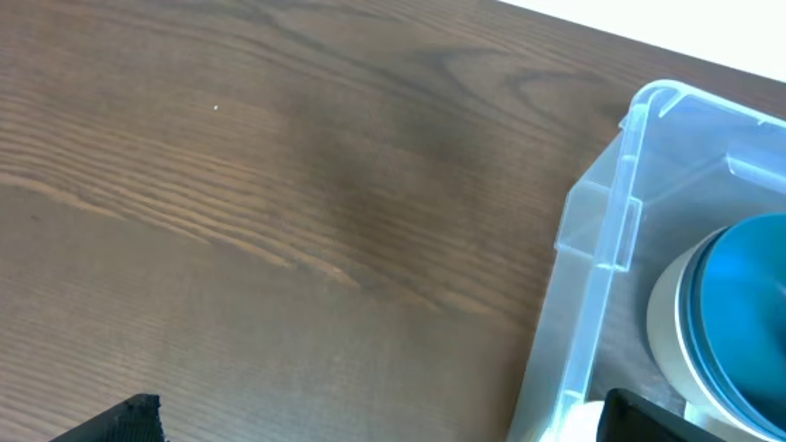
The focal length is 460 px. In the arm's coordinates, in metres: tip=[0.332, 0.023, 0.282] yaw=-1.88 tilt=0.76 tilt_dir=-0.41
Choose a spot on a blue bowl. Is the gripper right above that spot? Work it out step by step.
Blue bowl: at (754, 272)
Going straight down, the gripper lands at: (335, 399)
Error right in the image ≈ 0.344 m
Error up in the image ≈ 0.105 m
Image right, in the arm's axes = (cos(yaw), sin(yaw)) = (cos(-1.88), sin(-1.88)) = (-0.304, -0.953)
Image up, in the arm's axes = (-sin(yaw), cos(yaw)) = (0.953, -0.304)
Move = error right × image right + error up × image up = 0.344 × (-0.304, -0.953) + 0.105 × (0.953, -0.304) = (-0.005, -0.360) m
Goal = tip + move = (0.332, 0.023) + (-0.005, -0.360) = (0.327, -0.337) m
Length of the move = √((-0.005)² + (-0.360)²) = 0.360 m
Lined up (within 0.02 m)? 0.360 ≥ 0.02, so no
